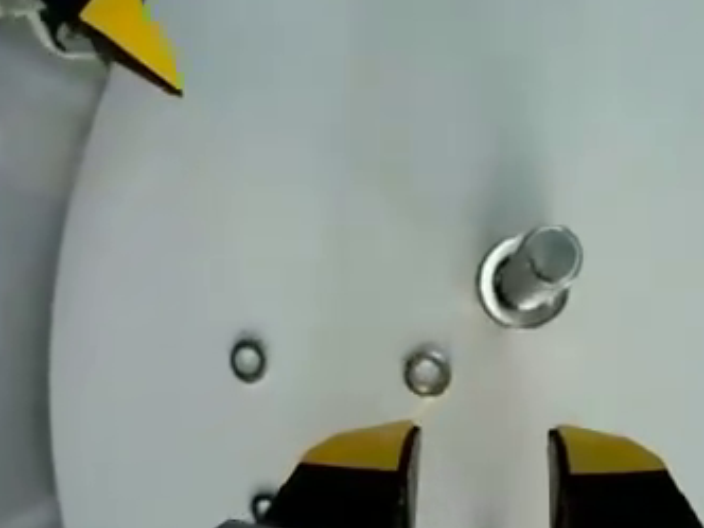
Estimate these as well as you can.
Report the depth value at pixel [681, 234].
167 mm
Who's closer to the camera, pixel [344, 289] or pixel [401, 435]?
pixel [401, 435]
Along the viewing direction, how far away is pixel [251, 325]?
201 mm
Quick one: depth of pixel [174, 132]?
237 mm
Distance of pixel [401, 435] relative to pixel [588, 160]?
157 mm
